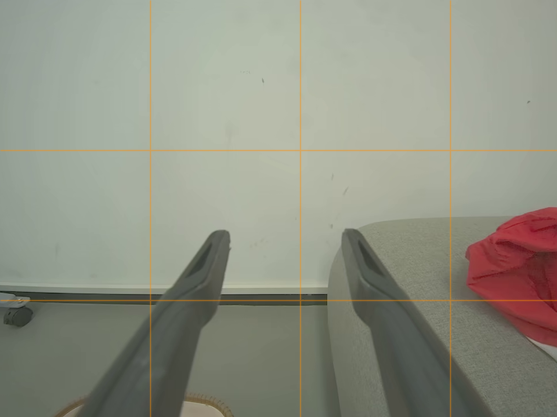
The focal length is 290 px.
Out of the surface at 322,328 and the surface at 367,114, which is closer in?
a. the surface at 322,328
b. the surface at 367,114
b
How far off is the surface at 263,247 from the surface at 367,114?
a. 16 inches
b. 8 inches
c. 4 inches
a
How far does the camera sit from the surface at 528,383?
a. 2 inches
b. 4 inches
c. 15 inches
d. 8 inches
d
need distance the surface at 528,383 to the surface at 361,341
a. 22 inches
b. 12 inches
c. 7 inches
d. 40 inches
c
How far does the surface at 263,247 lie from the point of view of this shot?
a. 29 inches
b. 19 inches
a
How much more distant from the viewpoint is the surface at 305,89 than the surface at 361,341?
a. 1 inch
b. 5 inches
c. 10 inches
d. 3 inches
c
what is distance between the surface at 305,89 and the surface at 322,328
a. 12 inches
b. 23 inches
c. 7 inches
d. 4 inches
b
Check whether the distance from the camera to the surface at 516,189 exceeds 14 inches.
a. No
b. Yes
b
